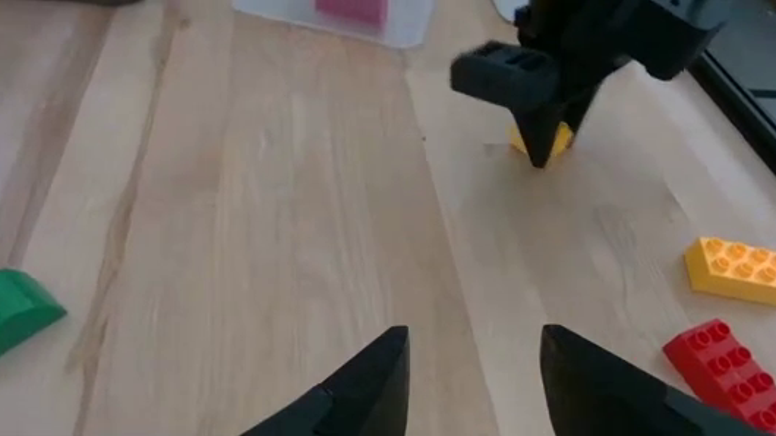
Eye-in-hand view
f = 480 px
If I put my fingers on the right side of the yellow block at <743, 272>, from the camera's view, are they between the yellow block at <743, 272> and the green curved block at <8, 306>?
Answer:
no
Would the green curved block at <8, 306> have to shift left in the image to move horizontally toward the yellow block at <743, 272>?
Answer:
no
